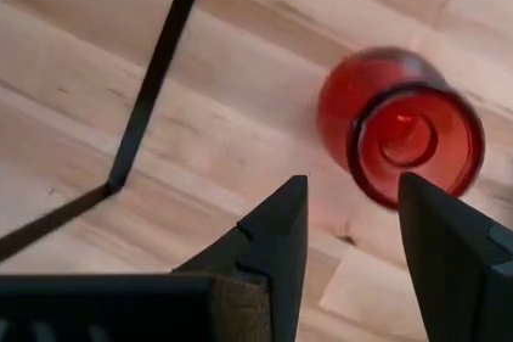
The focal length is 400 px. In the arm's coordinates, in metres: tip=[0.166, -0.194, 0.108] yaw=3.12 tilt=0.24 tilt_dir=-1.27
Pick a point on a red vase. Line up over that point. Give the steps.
Red vase: at (399, 124)
Going straight down, the gripper lands at: (354, 174)
Gap right in the picture ≈ 0.016 m
Gap up in the picture ≈ 0.014 m
Picture right, in the arm's axes = (cos(yaw), sin(yaw)) = (cos(3.12), sin(3.12)) = (-1.000, 0.022)
Picture up, in the arm's axes = (-sin(yaw), cos(yaw)) = (-0.022, -1.000)
Move = gap right × picture right + gap up × picture up = 0.016 × (-1.000, 0.022) + 0.014 × (-0.022, -1.000) = (-0.016, -0.014) m
New position = tip + move = (0.166, -0.194) + (-0.016, -0.014) = (0.150, -0.208) m
Distance to move = √((-0.016)² + (-0.014)²) = 0.021 m
Lined up to begin with (within 0.02 m)? 0.021 ≥ 0.02, so no
